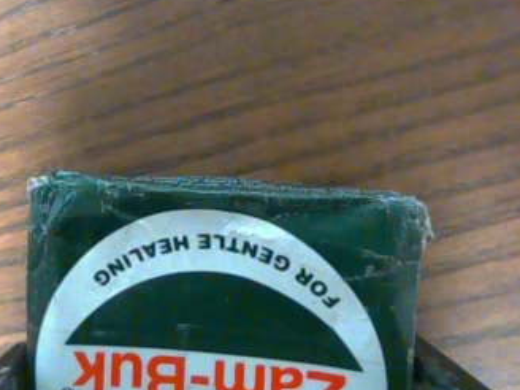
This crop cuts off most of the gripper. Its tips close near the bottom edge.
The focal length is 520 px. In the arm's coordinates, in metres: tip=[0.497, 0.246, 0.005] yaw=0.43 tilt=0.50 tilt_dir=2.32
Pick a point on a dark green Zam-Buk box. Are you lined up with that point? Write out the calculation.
Dark green Zam-Buk box: at (222, 287)
Where the gripper would land: (197, 384)
Gap right in the picture ≈ 0.006 m
Gap up in the picture ≈ 0.020 m
Picture right, in the arm's axes = (cos(yaw), sin(yaw)) = (cos(0.43), sin(0.43)) = (0.909, 0.417)
Picture up, in the arm's axes = (-sin(yaw), cos(yaw)) = (-0.417, 0.909)
Move = gap right · picture right + gap up · picture up = 0.006 · (0.909, 0.417) + 0.020 · (-0.417, 0.909) = (-0.003, 0.021) m
Target = tip + move = (0.497, 0.246) + (-0.003, 0.021) = (0.494, 0.267) m
Length of the move = √((-0.003)² + 0.021²) = 0.021 m
Lined up (within 0.02 m)? 0.021 ≥ 0.02, so no
